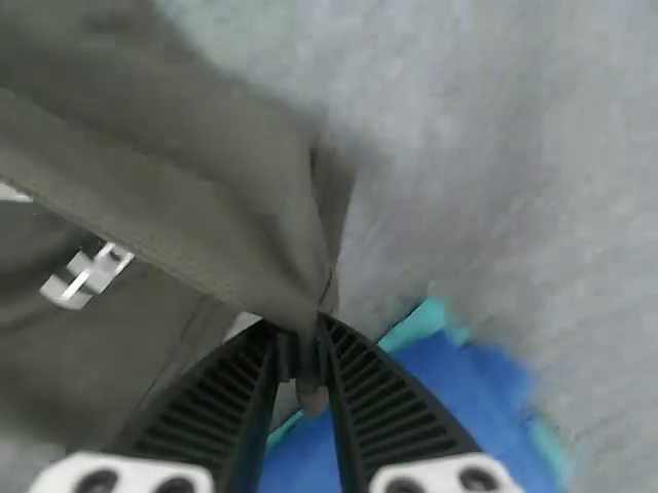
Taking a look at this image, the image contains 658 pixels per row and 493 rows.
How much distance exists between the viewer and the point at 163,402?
8.9cm

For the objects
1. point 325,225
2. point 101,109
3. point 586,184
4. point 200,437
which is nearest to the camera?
point 200,437

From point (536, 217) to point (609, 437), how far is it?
17.1 centimetres

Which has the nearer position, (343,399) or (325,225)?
(343,399)

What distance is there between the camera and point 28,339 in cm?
19.6

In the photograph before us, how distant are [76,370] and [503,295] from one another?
22.2 cm

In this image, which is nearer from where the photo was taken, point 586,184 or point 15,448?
point 15,448

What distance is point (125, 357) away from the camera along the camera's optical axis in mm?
209

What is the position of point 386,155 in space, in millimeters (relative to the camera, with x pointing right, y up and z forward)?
(23, 46, 233)

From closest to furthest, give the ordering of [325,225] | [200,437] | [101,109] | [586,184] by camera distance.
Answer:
[200,437]
[101,109]
[325,225]
[586,184]

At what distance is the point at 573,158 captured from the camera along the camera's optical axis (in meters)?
0.267

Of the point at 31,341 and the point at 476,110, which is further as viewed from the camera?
the point at 476,110

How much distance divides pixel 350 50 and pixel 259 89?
0.155 ft

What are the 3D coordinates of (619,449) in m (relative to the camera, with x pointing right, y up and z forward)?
(0.195, -0.141, 0.323)

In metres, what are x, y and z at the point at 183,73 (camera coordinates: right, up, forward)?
(-0.066, 0.074, 0.197)

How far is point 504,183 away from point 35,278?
23.1 cm

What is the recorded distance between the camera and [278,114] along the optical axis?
0.214 metres

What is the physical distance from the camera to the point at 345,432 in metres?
0.089

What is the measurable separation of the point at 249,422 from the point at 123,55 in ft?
0.540

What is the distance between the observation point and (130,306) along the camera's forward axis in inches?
8.07

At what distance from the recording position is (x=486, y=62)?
9.49 inches

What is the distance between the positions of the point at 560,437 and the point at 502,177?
0.179 m

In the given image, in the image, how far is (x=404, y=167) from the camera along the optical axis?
0.779 feet
